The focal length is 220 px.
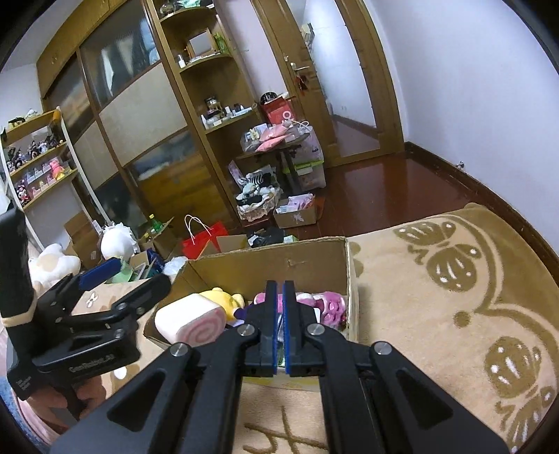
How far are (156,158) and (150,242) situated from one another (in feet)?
2.05

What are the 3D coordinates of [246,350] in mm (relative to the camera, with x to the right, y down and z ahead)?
(-12, 46, 74)

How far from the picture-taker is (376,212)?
46.45 inches

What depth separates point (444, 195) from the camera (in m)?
1.07

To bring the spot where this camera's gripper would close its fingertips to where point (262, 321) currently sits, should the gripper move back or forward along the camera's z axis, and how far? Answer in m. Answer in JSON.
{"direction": "back", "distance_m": 0.039}

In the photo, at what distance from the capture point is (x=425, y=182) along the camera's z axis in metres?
1.25

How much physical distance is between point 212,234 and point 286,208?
478 millimetres

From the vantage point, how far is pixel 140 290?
0.393 ft

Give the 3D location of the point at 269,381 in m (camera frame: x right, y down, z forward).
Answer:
(-0.010, 0.162, 0.192)

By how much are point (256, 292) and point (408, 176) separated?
153.2cm

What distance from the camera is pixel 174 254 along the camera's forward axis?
1216 mm

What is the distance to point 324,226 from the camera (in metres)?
1.21

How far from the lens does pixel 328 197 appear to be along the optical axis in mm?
1466

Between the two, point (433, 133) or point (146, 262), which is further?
point (433, 133)

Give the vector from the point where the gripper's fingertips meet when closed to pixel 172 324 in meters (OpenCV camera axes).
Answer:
(-0.113, 0.061, 0.063)

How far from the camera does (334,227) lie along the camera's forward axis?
1.18 metres

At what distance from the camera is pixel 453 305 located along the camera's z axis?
7.68 inches

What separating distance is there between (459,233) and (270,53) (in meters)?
1.76

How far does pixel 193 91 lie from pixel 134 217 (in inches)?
46.59

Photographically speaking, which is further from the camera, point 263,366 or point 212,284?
point 212,284

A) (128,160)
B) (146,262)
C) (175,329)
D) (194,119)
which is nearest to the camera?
(175,329)

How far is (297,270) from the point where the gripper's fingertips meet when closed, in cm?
14.5

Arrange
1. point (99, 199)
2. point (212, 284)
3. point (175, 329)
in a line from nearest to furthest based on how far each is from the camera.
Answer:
point (175, 329)
point (212, 284)
point (99, 199)

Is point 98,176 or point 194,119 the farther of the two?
point 98,176

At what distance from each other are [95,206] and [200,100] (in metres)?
1.26

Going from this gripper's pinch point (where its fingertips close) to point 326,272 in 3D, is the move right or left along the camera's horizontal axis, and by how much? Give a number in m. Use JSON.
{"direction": "right", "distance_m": 0.058}

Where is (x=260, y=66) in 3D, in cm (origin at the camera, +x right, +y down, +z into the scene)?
(-14.3, -130.7, 132.9)
